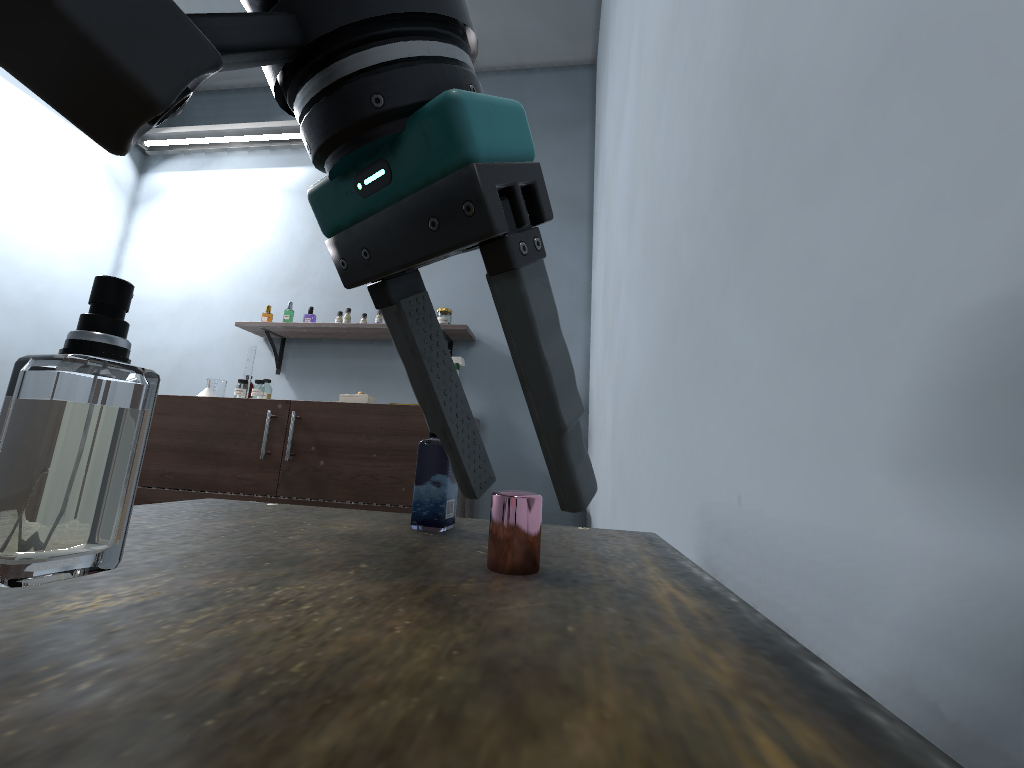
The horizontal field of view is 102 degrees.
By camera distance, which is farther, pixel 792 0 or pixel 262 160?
pixel 262 160

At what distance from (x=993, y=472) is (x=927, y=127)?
0.315 feet

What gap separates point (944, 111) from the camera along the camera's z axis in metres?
0.112

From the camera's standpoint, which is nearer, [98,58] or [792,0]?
[98,58]

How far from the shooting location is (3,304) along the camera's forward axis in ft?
5.985

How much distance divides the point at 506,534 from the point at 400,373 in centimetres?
185.7

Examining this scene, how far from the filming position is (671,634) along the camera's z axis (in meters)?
0.119

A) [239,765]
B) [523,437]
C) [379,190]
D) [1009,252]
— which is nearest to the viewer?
[239,765]

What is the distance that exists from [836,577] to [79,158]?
10.650 ft

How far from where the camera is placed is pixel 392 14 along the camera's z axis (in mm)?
112

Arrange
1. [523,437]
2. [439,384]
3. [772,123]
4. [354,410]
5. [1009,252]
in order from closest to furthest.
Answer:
[1009,252]
[439,384]
[772,123]
[354,410]
[523,437]

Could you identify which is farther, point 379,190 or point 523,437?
point 523,437

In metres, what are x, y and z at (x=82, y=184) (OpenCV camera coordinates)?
(-2.190, -1.017, 2.103)

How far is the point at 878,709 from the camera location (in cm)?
8.6

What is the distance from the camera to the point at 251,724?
70 millimetres

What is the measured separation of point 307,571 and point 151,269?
113.98 inches

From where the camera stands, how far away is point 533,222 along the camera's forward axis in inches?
5.73

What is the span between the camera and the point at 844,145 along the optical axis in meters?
0.153

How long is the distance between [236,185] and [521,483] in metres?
2.244

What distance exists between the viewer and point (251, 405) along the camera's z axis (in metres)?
1.498

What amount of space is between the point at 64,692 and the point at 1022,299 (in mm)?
209

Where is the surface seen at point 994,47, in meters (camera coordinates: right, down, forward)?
(0.116, -0.081, 0.099)

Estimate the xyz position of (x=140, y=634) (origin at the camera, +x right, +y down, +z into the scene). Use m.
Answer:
(-0.090, 0.061, 0.100)
